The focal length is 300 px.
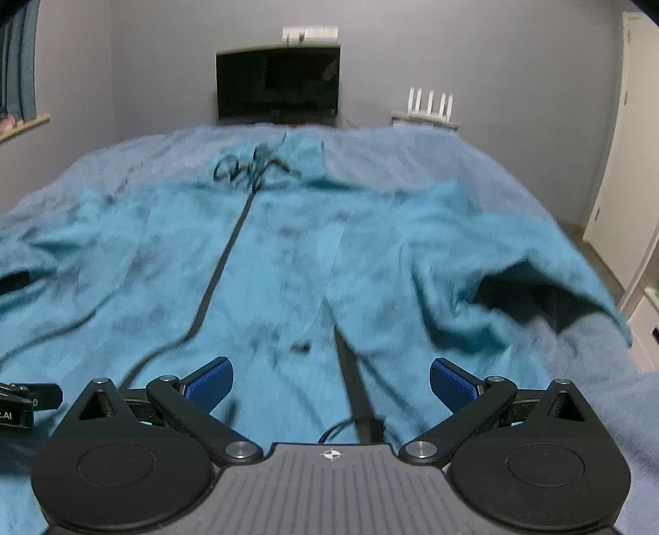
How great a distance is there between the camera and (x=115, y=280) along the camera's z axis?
0.40 meters

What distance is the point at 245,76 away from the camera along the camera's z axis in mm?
1603

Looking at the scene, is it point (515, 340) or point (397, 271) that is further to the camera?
point (397, 271)

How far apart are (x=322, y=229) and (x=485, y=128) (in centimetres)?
190.6

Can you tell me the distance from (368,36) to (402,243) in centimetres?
187.9

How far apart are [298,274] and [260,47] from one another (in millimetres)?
1870

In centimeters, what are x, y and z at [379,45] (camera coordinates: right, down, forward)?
(31.9, -156.7, 153.1)

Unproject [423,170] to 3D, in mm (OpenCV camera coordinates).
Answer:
(244, -309, 749)

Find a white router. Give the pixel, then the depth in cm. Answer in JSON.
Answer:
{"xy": [428, 107], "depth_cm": 172.9}

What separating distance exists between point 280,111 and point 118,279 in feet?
5.75

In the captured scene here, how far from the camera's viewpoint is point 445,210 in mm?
513

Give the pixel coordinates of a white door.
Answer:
(634, 144)

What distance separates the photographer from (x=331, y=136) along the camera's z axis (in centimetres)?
96.0

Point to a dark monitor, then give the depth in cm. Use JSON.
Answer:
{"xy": [278, 82], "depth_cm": 163.0}

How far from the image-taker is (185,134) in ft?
3.42

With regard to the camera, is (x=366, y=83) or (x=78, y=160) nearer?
(x=78, y=160)

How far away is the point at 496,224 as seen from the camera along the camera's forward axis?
0.56 m

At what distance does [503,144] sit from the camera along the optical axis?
1776 mm

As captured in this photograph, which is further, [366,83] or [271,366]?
[366,83]

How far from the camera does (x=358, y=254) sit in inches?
18.16
